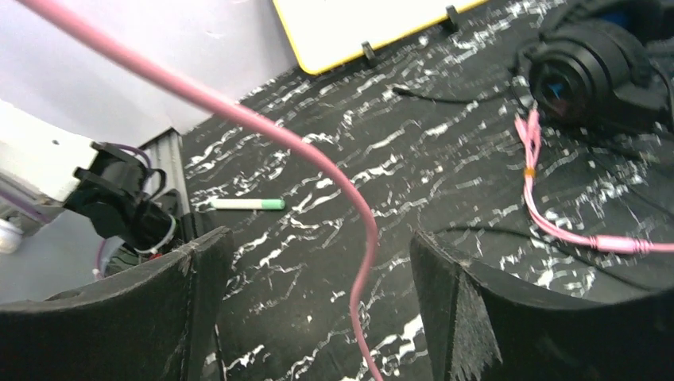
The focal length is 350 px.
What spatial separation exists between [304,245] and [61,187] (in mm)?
271

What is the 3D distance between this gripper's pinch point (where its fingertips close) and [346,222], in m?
0.250

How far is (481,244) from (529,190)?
7.0 centimetres

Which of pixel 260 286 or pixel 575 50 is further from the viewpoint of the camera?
pixel 260 286

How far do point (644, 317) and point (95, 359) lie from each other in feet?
0.282

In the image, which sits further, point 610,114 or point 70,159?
point 70,159

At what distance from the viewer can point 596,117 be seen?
33.2cm

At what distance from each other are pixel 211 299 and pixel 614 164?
378 mm

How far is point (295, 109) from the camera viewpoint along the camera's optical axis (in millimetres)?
599

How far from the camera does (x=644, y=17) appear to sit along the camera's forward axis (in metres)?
0.348

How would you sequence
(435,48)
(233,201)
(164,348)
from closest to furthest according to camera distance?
(164,348) → (233,201) → (435,48)

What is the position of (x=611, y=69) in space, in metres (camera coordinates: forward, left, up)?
(0.300, -0.242, 0.110)

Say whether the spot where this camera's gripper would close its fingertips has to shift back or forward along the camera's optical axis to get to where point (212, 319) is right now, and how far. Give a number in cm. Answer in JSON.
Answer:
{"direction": "back", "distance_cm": 2.5}

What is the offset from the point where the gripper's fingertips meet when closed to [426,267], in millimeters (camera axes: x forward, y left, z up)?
(-29, -39, -8)

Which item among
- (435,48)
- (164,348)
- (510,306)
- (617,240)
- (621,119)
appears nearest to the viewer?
(510,306)

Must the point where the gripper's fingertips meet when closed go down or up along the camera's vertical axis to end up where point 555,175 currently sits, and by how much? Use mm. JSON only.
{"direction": "up", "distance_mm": 36}

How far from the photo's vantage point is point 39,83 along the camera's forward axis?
0.577 m

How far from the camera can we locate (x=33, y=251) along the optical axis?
61.4 cm

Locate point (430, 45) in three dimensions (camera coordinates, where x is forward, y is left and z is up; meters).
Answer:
(0.577, -0.156, 0.250)

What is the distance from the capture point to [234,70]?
2.264 feet

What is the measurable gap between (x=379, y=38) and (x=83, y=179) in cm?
48.3

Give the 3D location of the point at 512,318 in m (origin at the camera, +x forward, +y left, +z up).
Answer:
(0.064, -0.033, -0.023)

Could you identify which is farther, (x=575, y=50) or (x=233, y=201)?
(x=233, y=201)

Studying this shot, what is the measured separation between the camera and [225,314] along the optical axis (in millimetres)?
376

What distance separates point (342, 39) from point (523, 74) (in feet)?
0.972

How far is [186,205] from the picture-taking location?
53.6cm

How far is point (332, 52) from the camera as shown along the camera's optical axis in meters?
0.599
